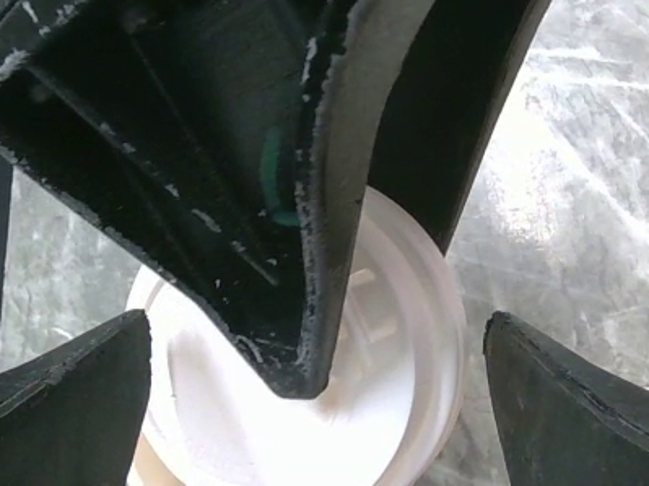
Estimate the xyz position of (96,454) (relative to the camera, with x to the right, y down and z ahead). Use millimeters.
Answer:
(-41, 38, 116)

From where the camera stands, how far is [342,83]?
0.064m

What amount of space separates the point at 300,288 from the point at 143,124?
1.37 inches

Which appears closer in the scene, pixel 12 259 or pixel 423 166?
pixel 423 166

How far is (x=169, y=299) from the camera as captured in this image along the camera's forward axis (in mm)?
160

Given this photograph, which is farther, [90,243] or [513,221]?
[90,243]

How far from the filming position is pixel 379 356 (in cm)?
13.9

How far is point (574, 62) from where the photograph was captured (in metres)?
0.284

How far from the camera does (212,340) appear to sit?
15.5 centimetres

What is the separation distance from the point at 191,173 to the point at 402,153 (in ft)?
0.204

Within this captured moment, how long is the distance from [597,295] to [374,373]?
0.158 metres

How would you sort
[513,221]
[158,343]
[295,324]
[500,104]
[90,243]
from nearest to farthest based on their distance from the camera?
[295,324], [500,104], [158,343], [513,221], [90,243]

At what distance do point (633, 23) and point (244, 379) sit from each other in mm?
242

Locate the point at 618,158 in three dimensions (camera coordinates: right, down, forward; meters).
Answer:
(0.126, -0.036, 0.270)

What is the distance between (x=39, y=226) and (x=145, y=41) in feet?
0.873

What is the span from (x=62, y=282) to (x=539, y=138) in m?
0.236

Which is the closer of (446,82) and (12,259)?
(446,82)

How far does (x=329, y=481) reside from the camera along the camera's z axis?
5.49 inches

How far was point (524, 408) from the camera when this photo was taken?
0.385 ft

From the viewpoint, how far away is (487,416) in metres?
0.259

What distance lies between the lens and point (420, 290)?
0.458 feet

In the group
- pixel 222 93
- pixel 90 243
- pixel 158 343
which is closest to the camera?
pixel 222 93

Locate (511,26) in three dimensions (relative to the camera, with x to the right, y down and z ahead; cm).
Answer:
(3.5, -4.0, 11.8)
